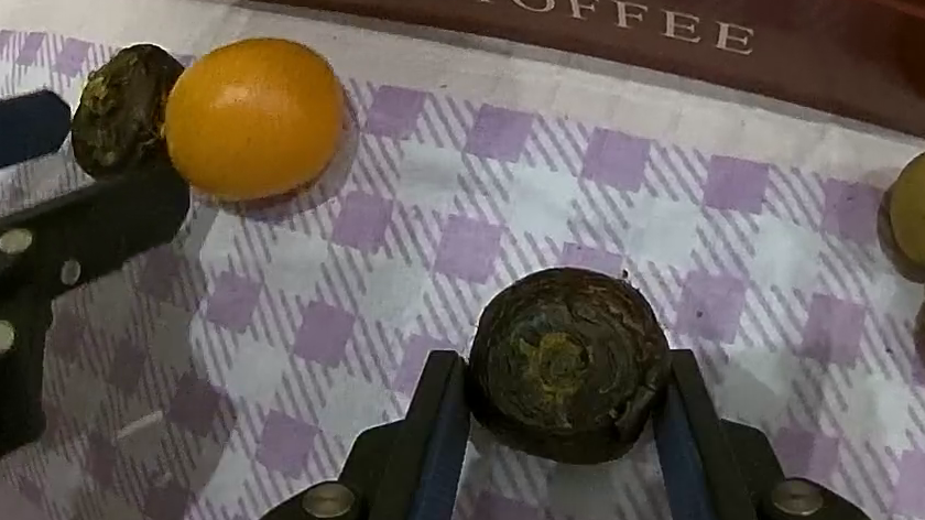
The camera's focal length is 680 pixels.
**Question:** The dark wrinkled fruit near column 572, row 347 to the orange near column 253, row 119, how far (centimeters)?
**Answer:** 7.7cm.

**Question:** Am I right that the dark wrinkled fruit near column 572, row 347 is wider than 1.5cm? Return a boolean.
**Answer:** True

**Question:** Please report the distance between the lens and the orange near column 253, row 119. (in centimeters)
**Answer:** 12.7cm.

